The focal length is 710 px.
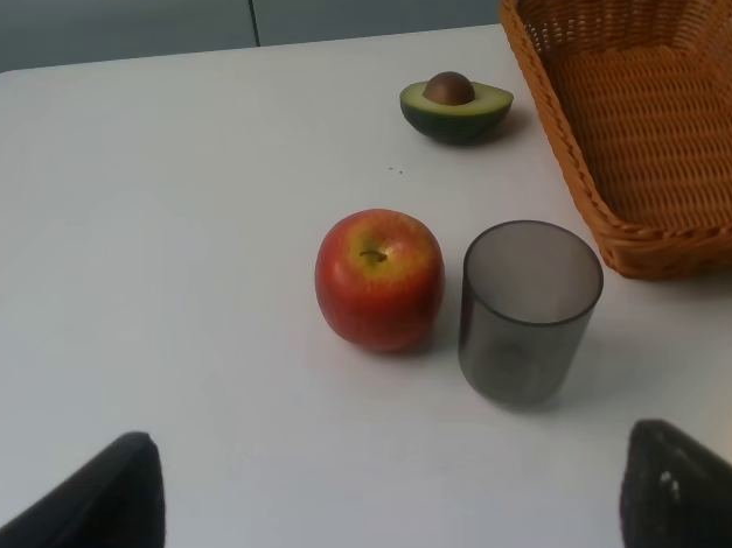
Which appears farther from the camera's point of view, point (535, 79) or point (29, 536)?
point (535, 79)

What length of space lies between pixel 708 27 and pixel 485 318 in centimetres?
38.8

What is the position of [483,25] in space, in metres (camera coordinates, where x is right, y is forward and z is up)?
(0.116, 0.700, 0.244)

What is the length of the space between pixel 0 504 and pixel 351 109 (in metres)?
0.379

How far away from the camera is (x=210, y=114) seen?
58.3cm

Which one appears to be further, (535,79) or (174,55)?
(174,55)

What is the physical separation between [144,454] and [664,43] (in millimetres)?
612

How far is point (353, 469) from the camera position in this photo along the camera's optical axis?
1.273ft

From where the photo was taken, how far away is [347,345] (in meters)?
0.439

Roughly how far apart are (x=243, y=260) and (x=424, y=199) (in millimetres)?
139

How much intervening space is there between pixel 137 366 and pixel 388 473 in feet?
0.545

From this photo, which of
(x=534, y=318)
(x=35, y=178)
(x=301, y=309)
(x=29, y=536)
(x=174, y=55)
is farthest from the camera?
(x=174, y=55)

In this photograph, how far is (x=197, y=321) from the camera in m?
0.453

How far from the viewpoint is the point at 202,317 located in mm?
454

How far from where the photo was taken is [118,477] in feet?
0.337

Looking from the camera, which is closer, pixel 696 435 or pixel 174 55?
pixel 696 435

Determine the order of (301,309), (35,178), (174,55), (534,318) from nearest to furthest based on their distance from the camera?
(534,318) → (301,309) → (35,178) → (174,55)

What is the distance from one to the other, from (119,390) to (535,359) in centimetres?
24.1

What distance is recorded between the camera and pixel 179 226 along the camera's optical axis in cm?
50.5

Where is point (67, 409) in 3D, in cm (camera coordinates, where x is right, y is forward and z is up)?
(-17.3, 41.4, -7.9)

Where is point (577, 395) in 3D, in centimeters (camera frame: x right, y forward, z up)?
(12.3, 41.4, -7.1)

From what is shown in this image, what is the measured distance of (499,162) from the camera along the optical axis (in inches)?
21.37

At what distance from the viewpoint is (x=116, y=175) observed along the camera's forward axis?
21.22 inches
